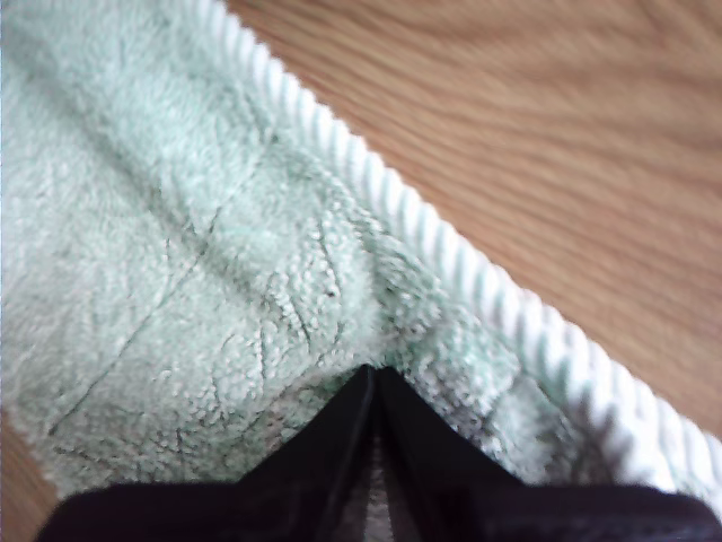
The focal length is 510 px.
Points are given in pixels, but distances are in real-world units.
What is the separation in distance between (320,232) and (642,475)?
88mm

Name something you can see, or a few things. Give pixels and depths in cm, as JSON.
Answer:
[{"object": "plush", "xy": [169, 226], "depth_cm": 14.3}, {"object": "hem", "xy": [451, 260], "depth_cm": 11.9}]

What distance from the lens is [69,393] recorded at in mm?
147

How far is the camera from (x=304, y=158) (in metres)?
0.13

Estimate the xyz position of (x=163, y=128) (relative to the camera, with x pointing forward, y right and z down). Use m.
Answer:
(0.143, -0.057, -0.041)

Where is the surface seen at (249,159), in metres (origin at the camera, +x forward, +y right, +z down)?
(0.137, -0.032, -0.031)

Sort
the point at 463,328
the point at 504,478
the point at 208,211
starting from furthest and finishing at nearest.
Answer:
the point at 208,211 → the point at 463,328 → the point at 504,478

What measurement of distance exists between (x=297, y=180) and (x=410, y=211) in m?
0.03

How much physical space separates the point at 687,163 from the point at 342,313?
8.7 centimetres

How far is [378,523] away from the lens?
0.13 meters

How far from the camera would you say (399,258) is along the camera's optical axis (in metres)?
0.12

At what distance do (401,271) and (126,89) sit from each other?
9.5cm

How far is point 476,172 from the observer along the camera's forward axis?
5.03 inches

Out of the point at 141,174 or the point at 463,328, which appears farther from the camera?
the point at 141,174

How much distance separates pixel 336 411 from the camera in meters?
0.10

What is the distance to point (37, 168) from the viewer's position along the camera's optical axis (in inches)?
6.06

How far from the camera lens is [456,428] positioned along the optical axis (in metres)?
0.12

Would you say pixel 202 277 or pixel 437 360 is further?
pixel 202 277
